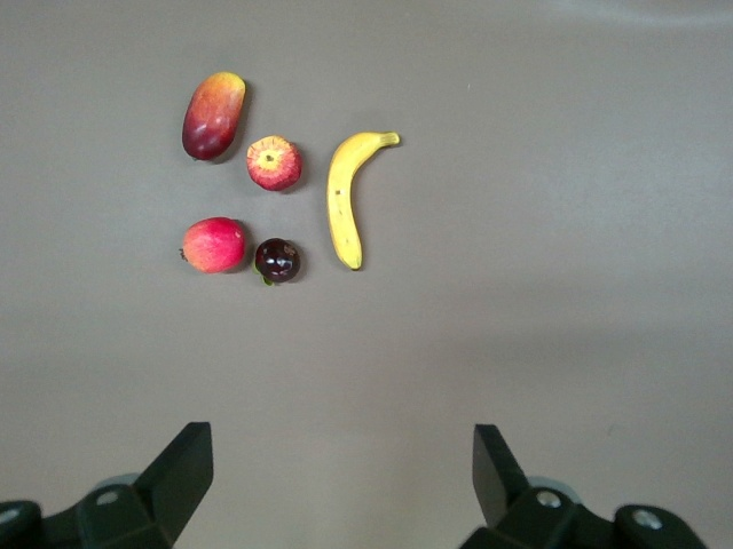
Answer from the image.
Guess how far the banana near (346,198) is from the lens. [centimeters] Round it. It's about 59 cm away.
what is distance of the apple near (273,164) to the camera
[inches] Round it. 22 in or so.
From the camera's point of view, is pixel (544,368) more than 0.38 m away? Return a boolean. true
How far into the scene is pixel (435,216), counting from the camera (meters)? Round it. 0.62 m or so.
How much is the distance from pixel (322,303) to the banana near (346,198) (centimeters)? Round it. Around 15 cm, point to point.
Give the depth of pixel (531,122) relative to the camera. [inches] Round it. About 24 in.
